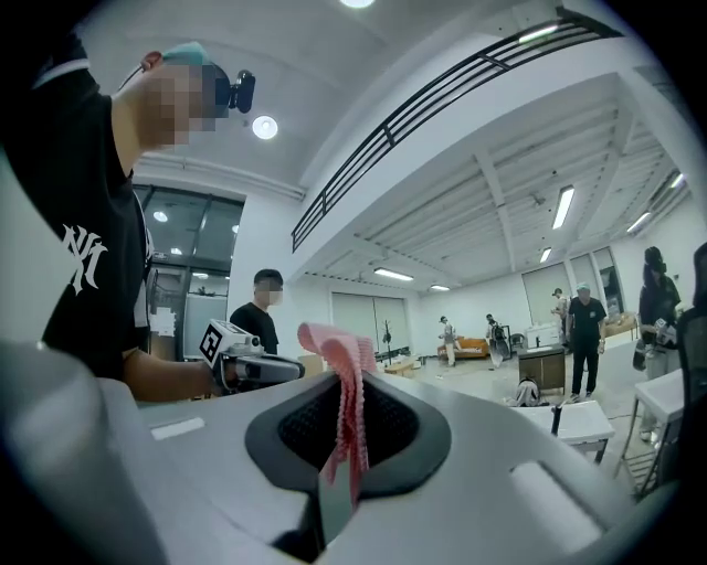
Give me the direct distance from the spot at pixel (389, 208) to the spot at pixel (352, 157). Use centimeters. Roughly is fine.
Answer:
132 cm
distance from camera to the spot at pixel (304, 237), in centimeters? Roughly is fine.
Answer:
317 cm
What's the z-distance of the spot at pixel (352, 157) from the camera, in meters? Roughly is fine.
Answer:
2.22 m
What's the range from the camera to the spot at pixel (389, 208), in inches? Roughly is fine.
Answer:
68 in
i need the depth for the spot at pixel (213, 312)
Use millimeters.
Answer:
2838 mm
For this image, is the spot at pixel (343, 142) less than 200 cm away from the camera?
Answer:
No
